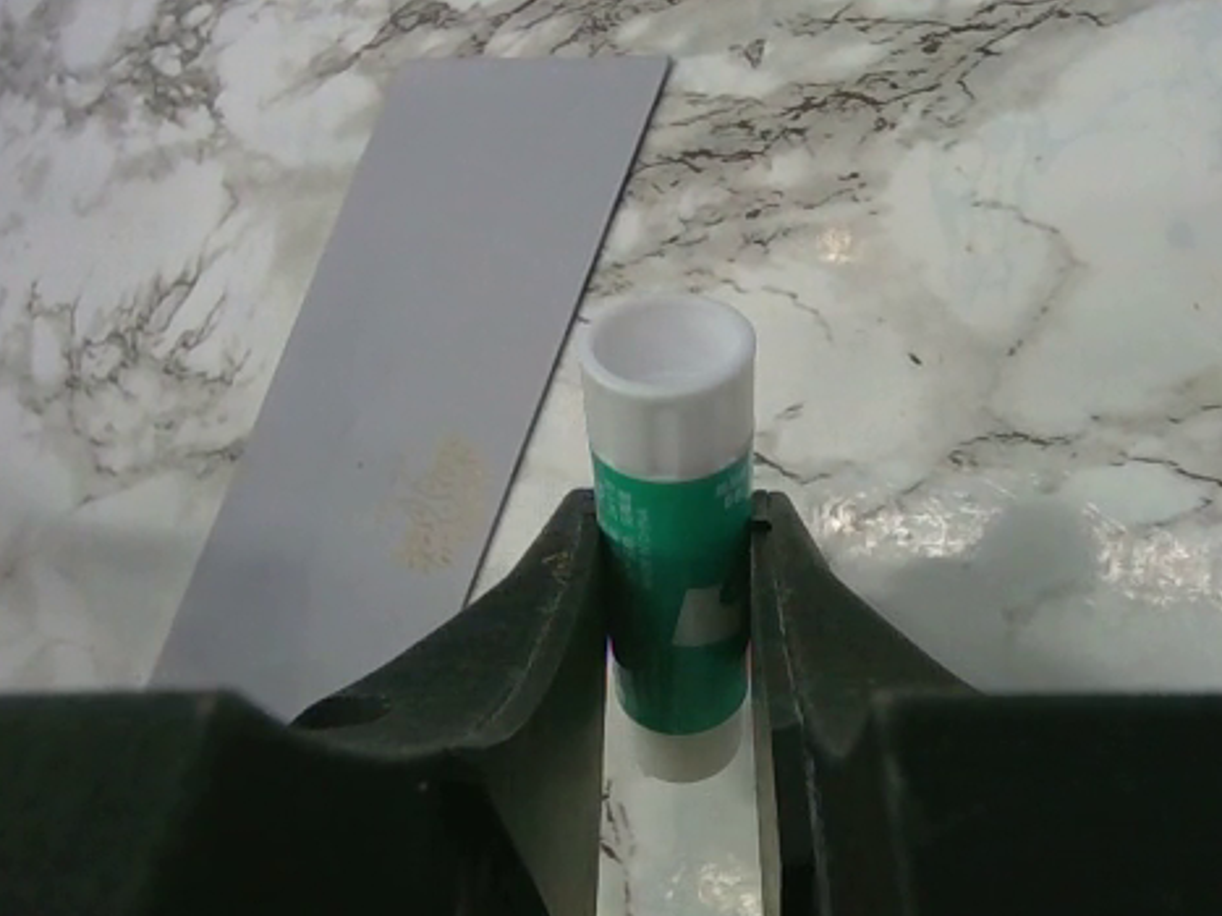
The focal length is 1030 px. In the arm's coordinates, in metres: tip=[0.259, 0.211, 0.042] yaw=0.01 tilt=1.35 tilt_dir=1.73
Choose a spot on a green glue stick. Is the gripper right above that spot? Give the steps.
Green glue stick: at (663, 359)
Where the gripper would land: (795, 563)
Gap right in the image ≈ 0.025 m, after correcting for the viewing angle (in raw pixels, the point is left of the landing spot)
Gap up in the image ≈ 0.005 m
Image right, in the arm's axes = (cos(yaw), sin(yaw)) = (cos(0.01), sin(0.01)) = (1.000, 0.010)
Image up, in the arm's axes = (-sin(yaw), cos(yaw)) = (-0.010, 1.000)
Move = gap right × image right + gap up × image up = 0.025 × (1.000, 0.010) + 0.005 × (-0.010, 1.000) = (0.025, 0.005) m
New position = tip + move = (0.259, 0.211) + (0.025, 0.005) = (0.284, 0.216) m
Length of the move = √(0.025² + 0.005²) = 0.025 m
Lined up (within 0.02 m)? 0.025 ≥ 0.02, so no
